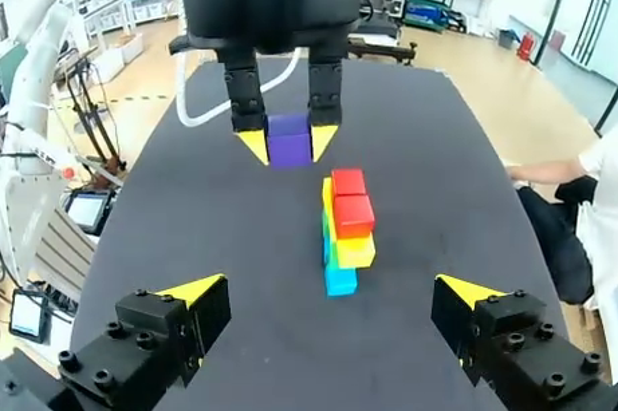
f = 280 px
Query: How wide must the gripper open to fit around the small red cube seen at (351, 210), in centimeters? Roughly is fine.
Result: 3 cm
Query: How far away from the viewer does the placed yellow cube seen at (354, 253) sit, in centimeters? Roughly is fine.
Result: 25 cm
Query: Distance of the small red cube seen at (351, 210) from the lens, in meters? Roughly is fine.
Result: 0.24 m
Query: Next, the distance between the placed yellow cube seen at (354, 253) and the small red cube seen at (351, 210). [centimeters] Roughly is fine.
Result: 4 cm
